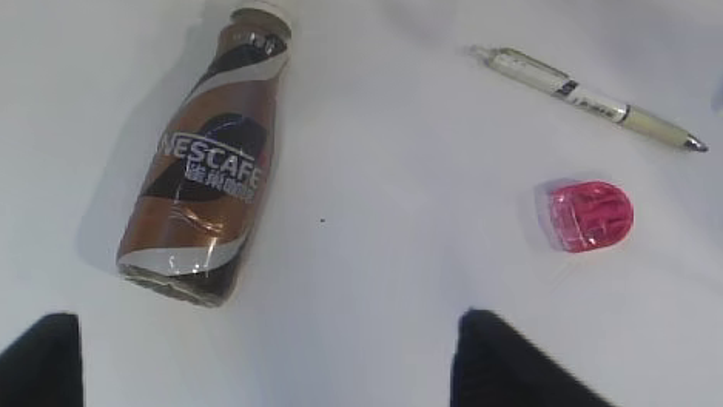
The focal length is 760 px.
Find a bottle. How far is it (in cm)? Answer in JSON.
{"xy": [198, 210], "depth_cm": 34.4}
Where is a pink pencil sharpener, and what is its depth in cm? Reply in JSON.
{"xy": [591, 215], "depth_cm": 41.8}
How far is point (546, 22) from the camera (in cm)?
45.5
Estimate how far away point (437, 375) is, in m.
0.41
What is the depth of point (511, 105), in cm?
44.1
